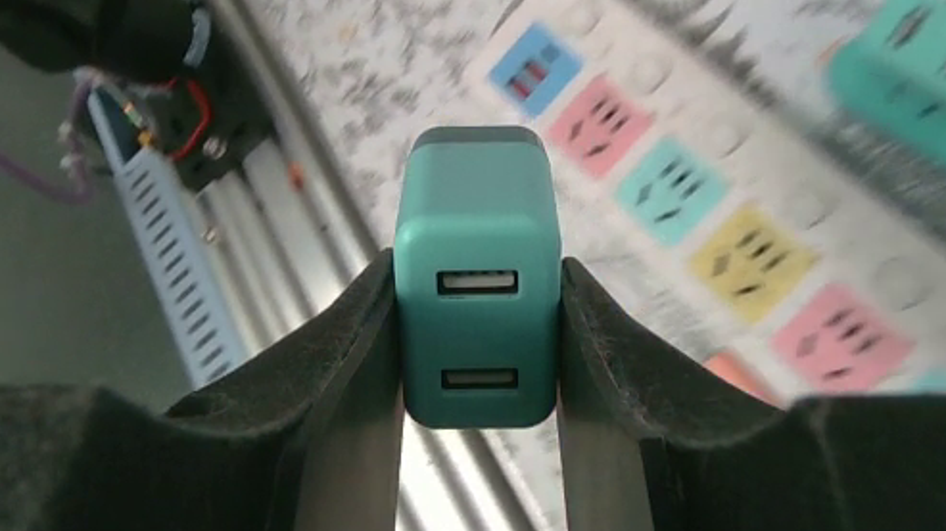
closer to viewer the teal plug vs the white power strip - the teal plug
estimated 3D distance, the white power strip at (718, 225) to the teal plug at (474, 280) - 19.7 cm
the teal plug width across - 2.5 cm
